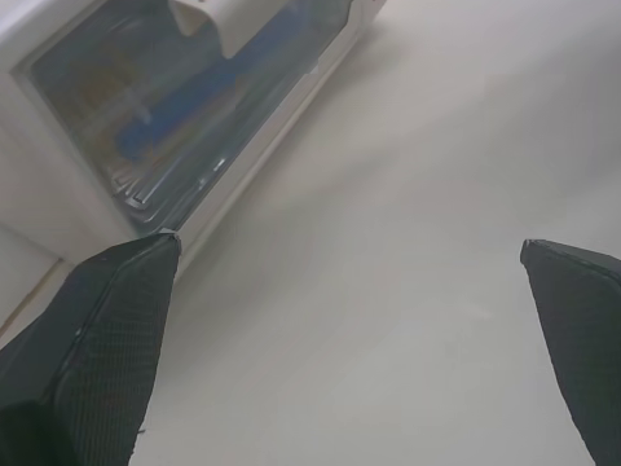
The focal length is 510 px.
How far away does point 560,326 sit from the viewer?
0.090 m

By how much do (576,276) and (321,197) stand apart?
0.826ft

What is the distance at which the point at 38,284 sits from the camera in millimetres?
322

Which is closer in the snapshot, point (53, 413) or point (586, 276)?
point (53, 413)

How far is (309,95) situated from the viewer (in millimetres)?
343

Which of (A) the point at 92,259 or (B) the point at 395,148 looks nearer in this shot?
(A) the point at 92,259

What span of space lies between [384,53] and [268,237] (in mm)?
189

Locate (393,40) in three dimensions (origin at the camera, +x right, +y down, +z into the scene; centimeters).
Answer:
(6.8, -15.6, 40.9)

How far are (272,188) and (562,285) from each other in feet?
0.854

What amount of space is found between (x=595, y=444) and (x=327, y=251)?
0.235m

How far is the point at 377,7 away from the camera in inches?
15.05

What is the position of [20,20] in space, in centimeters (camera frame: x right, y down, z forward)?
(-8.4, -6.2, 14.6)

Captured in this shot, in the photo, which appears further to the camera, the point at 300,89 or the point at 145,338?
the point at 300,89

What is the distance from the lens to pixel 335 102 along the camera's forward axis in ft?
1.239

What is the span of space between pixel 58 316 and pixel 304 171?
283mm

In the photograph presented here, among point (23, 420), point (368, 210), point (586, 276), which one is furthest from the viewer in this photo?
point (368, 210)

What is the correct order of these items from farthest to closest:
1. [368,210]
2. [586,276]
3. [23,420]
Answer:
[368,210], [586,276], [23,420]

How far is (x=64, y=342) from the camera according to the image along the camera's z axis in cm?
6.3

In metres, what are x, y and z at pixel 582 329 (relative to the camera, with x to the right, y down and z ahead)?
(0.045, 0.016, 0.083)

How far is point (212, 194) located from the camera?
0.274 meters

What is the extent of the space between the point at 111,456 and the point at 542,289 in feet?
0.260

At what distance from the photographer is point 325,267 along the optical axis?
305 mm

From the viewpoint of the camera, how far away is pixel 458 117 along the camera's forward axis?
0.358m
